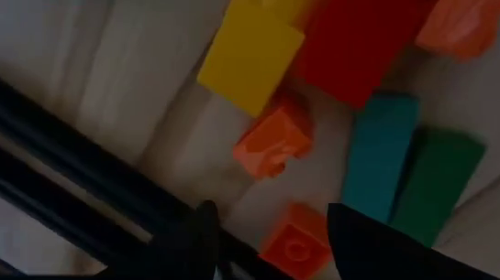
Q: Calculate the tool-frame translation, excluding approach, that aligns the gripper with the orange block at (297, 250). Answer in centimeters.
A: 1.6 centimetres to the right / 4.5 centimetres down
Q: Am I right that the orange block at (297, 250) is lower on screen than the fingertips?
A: yes
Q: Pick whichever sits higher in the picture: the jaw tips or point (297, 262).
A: the jaw tips
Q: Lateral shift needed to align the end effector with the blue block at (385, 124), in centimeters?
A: 5.0 centimetres to the right
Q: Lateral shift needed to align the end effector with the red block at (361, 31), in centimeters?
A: 2.9 centimetres to the right
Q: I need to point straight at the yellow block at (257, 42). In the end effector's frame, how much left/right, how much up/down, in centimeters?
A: 0.7 centimetres to the left / 6.1 centimetres up
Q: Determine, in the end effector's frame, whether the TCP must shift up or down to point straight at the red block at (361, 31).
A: up
